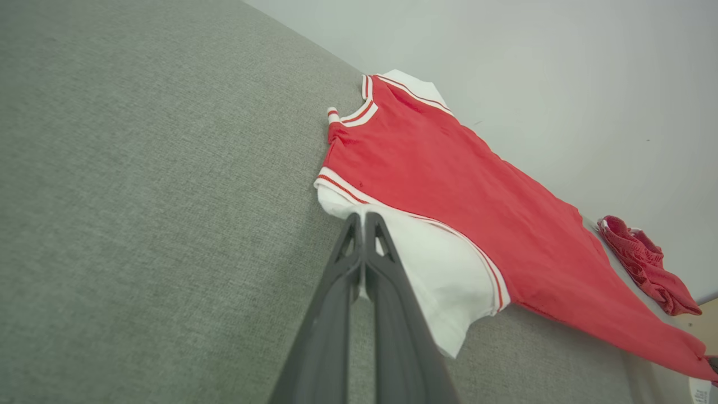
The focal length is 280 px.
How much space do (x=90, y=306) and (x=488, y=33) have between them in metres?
0.661

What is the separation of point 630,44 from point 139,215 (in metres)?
0.819

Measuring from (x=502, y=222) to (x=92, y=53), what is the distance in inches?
13.53

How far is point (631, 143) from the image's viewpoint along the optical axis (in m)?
0.629

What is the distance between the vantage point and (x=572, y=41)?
52.1cm

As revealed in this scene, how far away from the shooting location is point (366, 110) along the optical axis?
27.6cm

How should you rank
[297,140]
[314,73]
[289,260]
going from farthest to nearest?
[314,73], [297,140], [289,260]

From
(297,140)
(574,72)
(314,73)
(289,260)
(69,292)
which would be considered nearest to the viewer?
(69,292)

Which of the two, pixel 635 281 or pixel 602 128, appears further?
pixel 602 128

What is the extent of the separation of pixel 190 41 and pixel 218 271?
0.671 ft

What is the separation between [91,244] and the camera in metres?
0.112

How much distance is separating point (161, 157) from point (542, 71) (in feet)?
2.245

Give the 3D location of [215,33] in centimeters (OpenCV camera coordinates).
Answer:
(-13.4, -15.2, 25.5)

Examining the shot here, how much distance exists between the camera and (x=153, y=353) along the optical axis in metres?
0.105

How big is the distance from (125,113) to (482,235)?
26.0 cm

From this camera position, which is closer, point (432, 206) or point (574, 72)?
point (432, 206)

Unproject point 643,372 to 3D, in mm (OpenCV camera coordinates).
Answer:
(293, 183, 256)

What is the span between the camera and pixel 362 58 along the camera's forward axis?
565mm

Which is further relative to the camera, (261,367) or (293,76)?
(293,76)

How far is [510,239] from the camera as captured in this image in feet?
0.798

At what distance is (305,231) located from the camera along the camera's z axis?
0.535ft

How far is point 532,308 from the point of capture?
0.682ft

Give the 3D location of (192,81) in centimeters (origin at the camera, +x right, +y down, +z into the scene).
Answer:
(-11.7, -8.1, 19.3)
